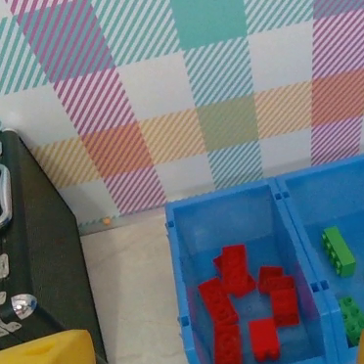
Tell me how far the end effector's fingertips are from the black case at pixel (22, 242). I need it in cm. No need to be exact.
about 34 cm
